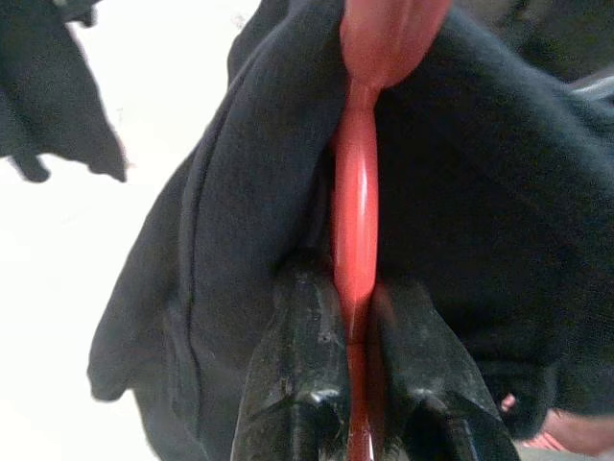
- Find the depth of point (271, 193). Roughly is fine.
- 83 mm
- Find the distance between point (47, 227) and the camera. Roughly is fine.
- 802 mm
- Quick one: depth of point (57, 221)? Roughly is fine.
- 810 mm
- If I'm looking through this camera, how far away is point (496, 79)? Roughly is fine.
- 71 mm
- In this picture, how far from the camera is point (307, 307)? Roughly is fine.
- 71 mm
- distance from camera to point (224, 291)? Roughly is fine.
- 94 mm
